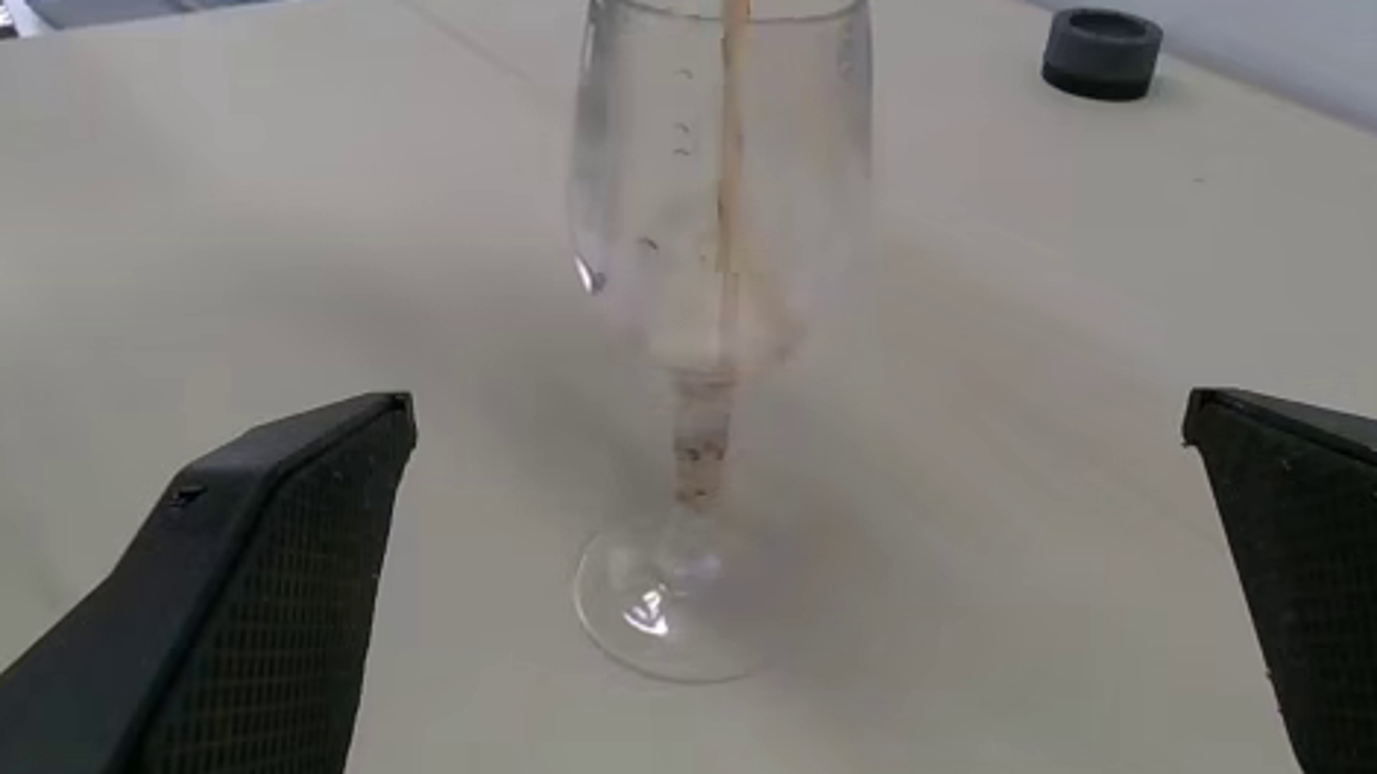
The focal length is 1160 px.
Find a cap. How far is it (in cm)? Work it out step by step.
Pixel: (1100, 54)
Edge pixels: (1051, 42), (1157, 67)
Apparent size = √((1157 − 1051)² + (67 − 42)²) = 109 px
True size ≈ 6.1 cm
Depth = focal length × true size / apparent size = 1160 × 6.1 / 109 = 64.9 cm
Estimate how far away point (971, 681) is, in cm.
30.4
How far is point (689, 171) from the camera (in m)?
0.23
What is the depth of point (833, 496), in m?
0.36
